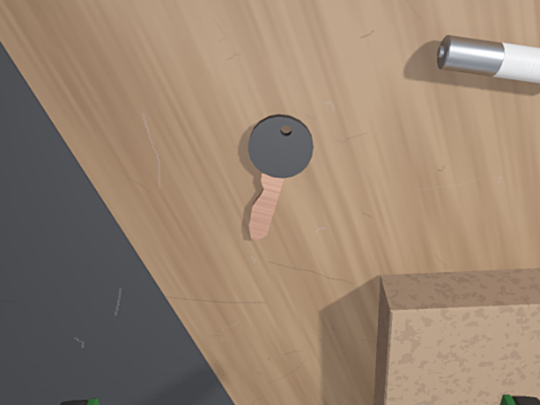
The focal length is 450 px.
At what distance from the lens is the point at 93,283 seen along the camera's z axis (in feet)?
0.638

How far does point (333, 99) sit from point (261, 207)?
4.8cm

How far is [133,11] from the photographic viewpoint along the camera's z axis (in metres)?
0.142

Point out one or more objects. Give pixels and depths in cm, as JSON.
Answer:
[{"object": "battery", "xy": [509, 61], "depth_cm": 13.2}, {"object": "key", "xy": [276, 163], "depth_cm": 16.0}]

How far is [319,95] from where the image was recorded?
0.496 ft

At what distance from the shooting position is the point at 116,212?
177 millimetres

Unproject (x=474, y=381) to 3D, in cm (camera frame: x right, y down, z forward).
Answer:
(8.5, 7.5, 18.0)

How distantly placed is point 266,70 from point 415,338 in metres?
0.115

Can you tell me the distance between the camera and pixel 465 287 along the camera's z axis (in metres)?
0.173

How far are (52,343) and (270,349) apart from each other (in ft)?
0.327

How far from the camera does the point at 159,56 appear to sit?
0.486ft

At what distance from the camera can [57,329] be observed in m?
0.208

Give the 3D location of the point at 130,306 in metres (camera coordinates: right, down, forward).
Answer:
(-0.060, 0.045, 0.200)

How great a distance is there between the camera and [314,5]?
0.453ft

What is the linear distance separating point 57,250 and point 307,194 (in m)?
0.104
